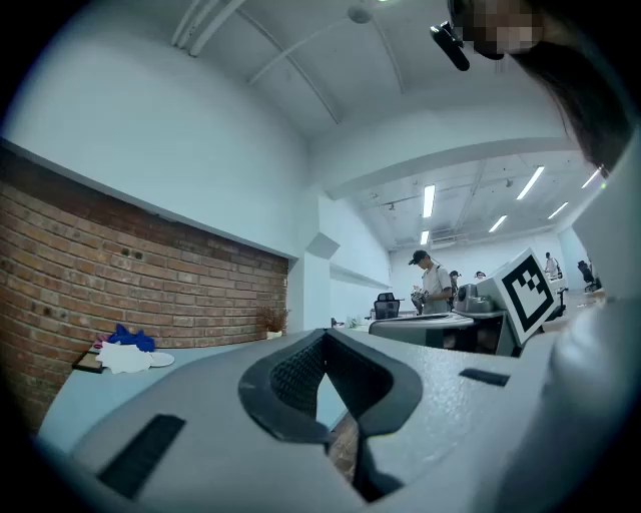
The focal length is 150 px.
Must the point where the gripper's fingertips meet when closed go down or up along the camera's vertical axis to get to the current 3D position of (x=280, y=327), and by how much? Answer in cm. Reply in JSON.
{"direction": "down", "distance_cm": 44.3}

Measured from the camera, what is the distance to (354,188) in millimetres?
1479

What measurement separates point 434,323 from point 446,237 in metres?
6.164

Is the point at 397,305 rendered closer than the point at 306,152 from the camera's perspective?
No

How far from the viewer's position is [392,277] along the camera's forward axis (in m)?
5.063

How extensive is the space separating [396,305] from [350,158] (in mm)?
2599

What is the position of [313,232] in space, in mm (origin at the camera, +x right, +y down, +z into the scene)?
(-72, -199, 1294)

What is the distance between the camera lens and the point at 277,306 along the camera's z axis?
1195mm

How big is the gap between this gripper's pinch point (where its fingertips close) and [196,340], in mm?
973

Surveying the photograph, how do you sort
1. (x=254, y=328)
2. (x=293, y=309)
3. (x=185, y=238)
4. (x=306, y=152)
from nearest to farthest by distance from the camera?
(x=185, y=238)
(x=254, y=328)
(x=293, y=309)
(x=306, y=152)

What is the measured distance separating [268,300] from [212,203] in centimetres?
78.8

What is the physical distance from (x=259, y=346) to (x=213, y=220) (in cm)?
90.2

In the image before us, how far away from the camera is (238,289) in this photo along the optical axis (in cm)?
93.6

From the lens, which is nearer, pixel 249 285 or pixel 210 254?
pixel 210 254

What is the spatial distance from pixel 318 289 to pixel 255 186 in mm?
1015

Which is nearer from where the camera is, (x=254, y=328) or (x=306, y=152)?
(x=254, y=328)

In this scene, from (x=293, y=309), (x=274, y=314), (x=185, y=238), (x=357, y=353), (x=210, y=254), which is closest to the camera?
(x=357, y=353)

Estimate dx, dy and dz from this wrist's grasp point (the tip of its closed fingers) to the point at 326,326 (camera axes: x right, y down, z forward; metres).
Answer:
(0.028, 0.619, 1.258)

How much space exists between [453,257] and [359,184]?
18.201 feet

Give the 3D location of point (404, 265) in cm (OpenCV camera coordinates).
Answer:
(290.5, 32.4, 498.8)

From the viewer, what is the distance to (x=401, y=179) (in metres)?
2.543

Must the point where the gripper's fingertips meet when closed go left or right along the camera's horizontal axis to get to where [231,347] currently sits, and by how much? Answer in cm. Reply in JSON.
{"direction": "left", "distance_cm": 55.2}

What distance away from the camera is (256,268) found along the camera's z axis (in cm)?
109.2

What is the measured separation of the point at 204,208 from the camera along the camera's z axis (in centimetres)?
68.9

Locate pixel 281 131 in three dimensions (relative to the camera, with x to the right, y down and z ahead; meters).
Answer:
(-0.446, -1.377, 1.369)

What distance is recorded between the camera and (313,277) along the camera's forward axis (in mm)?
1357

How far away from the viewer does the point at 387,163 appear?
116.7 centimetres
